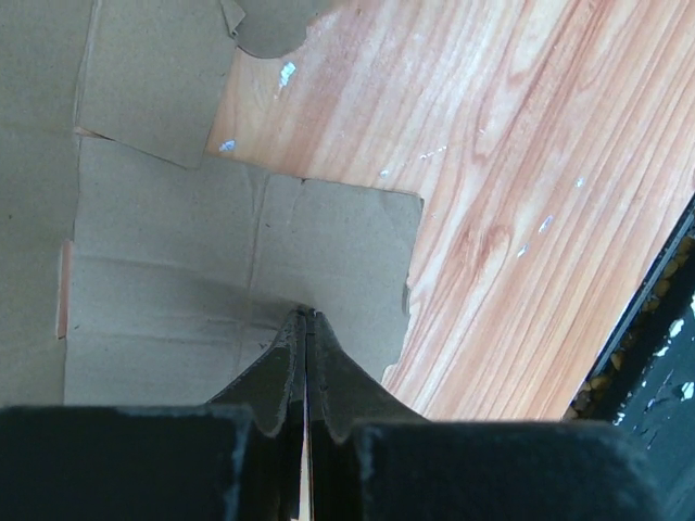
estimated depth of the spot at (173, 115): 12.9 centimetres
the spot at (624, 370) distance from lens: 18.5 centimetres
the spot at (518, 391) distance from the spot at (173, 115): 14.8 centimetres
viewer distance to the spot at (518, 391): 17.4 centimetres
distance between the spot at (622, 233) and the spot at (624, 370): 5.7 centimetres
lens-to-spot at (158, 142) distance: 13.0 centimetres
the spot at (622, 233) depth from viewpoint: 16.3 centimetres
